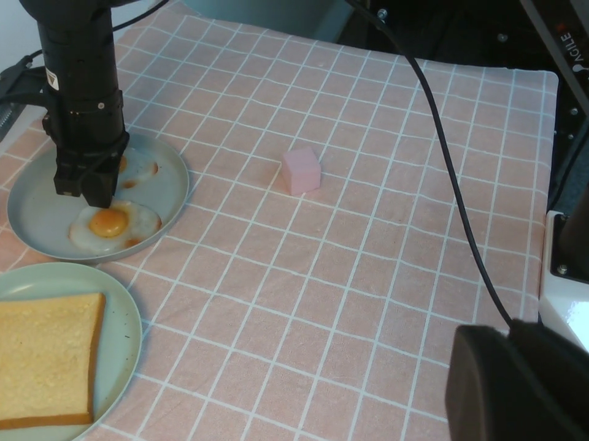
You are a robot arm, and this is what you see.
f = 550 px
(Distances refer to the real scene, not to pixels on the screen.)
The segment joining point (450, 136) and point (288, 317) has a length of 13.7 inches.
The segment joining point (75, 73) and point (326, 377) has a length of 13.4 inches.
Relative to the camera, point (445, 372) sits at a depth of 19.6 inches.
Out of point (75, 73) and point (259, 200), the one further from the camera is point (259, 200).
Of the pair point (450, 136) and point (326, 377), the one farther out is point (450, 136).
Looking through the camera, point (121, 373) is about 19.1 inches away.
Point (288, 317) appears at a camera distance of 20.9 inches.
